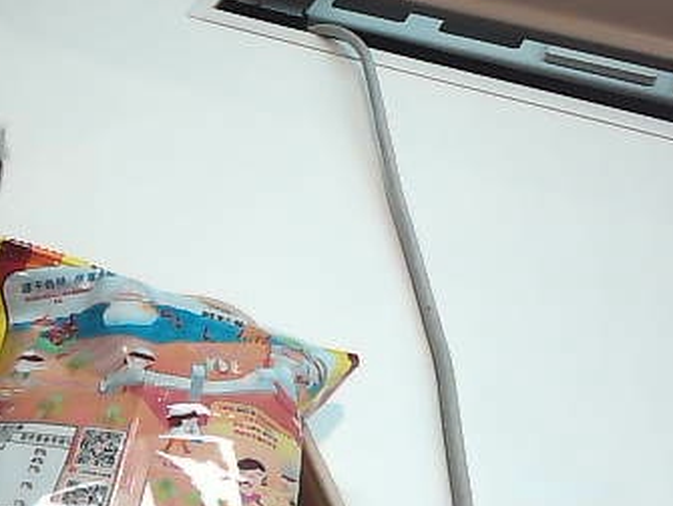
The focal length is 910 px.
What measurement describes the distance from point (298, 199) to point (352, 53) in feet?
0.464

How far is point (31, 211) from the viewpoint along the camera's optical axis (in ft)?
1.544

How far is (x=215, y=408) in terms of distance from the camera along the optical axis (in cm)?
26.8

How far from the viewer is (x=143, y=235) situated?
461 mm

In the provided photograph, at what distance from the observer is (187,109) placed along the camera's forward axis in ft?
1.761

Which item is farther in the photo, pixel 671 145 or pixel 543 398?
pixel 671 145

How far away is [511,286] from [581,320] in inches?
1.38

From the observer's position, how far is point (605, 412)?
402 mm

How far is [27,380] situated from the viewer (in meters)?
0.274

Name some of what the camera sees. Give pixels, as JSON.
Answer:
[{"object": "grey cable", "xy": [436, 360]}]

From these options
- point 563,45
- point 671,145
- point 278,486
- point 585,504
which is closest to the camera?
point 278,486

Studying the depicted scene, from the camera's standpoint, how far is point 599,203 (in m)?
0.493

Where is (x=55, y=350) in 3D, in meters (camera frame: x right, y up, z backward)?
(-0.092, -0.032, -0.291)

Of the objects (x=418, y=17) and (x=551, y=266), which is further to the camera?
(x=418, y=17)

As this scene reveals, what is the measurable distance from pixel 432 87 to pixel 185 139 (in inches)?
6.05

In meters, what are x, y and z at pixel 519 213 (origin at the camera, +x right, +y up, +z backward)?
(0.093, 0.020, -0.485)

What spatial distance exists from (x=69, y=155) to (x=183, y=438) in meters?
0.288

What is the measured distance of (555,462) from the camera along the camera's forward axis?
383 mm
